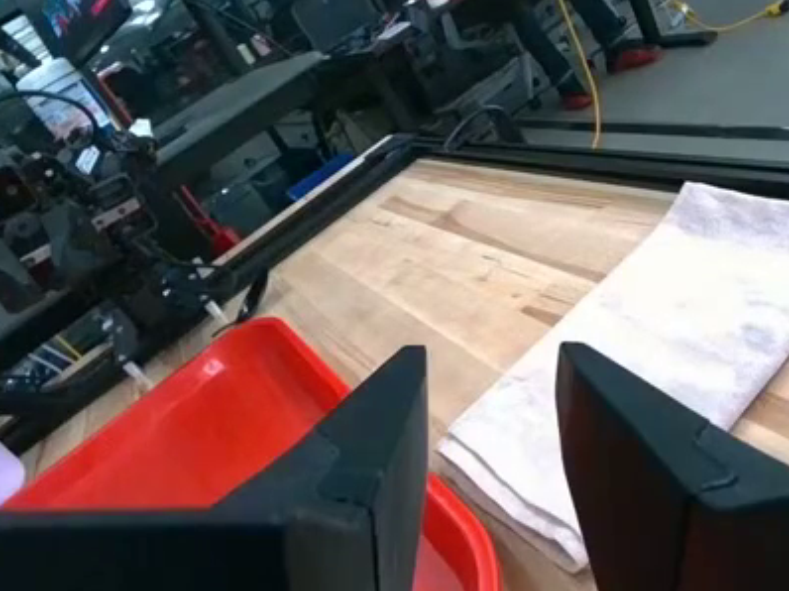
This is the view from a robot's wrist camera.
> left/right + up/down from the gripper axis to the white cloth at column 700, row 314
right 130 mm / down 88 mm
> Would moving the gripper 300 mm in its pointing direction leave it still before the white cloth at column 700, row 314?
nope
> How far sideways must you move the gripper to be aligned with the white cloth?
right 130 mm
